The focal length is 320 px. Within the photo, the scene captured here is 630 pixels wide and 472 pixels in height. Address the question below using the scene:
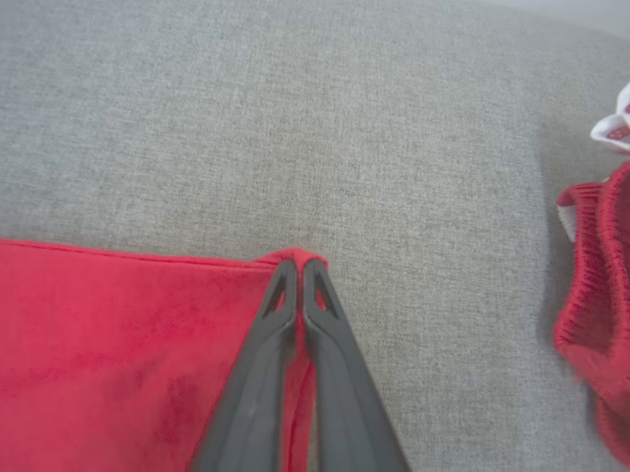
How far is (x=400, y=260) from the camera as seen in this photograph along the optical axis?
13.1cm

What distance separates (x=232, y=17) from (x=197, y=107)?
0.062 metres

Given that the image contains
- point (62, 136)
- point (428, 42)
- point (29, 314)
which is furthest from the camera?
point (428, 42)

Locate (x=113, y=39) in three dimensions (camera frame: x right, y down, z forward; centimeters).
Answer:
(-9.3, -9.1, 15.1)

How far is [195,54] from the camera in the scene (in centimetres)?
15.4

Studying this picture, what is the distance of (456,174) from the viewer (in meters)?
0.150

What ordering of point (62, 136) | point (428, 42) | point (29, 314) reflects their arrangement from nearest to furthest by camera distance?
1. point (29, 314)
2. point (62, 136)
3. point (428, 42)

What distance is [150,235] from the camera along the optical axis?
11.9 centimetres

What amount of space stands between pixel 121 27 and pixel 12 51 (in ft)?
0.156

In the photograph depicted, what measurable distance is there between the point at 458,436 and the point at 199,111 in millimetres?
165

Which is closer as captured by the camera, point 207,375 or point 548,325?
point 207,375

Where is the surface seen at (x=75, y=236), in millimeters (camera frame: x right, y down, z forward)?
(-87, 0, 114)

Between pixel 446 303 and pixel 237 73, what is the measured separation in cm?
13.7

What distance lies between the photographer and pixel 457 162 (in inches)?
6.02

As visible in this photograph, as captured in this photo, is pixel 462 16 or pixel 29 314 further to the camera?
pixel 462 16

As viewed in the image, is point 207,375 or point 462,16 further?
point 462,16

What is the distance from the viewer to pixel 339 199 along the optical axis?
0.136m

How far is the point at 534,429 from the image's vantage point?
0.117 meters

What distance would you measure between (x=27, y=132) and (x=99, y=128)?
2.7 centimetres

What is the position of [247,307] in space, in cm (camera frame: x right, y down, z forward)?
(-2.4, 2.6, 11.5)

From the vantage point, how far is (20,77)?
13.6 centimetres

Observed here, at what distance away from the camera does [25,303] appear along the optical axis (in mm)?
104
